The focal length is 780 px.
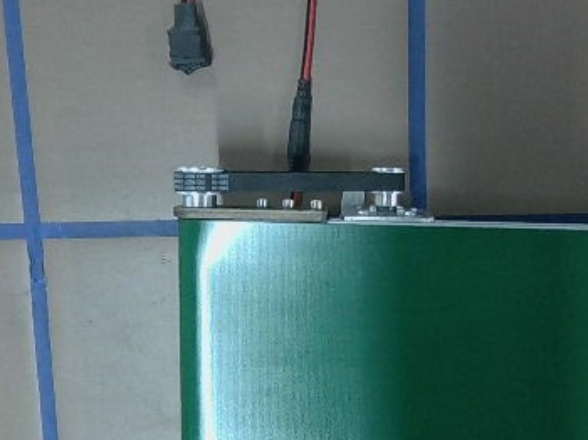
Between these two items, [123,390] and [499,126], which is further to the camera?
[123,390]

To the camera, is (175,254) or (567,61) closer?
(567,61)

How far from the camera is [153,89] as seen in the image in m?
0.48

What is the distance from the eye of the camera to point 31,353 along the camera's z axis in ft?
1.66

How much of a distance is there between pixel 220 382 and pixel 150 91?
0.18m

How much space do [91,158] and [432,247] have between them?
0.724 feet

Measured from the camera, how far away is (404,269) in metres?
0.40

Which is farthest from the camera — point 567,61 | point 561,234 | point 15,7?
point 15,7

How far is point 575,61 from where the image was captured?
1.490 feet

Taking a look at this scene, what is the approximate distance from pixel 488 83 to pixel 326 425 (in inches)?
8.66

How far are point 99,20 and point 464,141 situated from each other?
0.23 m

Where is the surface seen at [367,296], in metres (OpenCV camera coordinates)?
(0.038, 0.040, 0.407)

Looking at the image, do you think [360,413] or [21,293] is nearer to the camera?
[360,413]

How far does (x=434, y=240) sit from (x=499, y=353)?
0.07 m

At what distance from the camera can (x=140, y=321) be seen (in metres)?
0.50

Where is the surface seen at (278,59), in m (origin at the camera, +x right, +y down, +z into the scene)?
(-0.009, -0.095, 0.471)

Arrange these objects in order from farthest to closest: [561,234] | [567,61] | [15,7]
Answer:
1. [15,7]
2. [567,61]
3. [561,234]

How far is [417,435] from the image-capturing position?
0.41 meters

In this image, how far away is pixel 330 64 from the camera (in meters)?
0.47

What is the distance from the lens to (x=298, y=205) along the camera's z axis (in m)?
0.42

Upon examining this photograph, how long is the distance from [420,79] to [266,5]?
101 mm

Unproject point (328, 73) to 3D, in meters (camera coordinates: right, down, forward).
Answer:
(0.021, -0.087, 0.469)

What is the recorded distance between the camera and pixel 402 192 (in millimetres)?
435
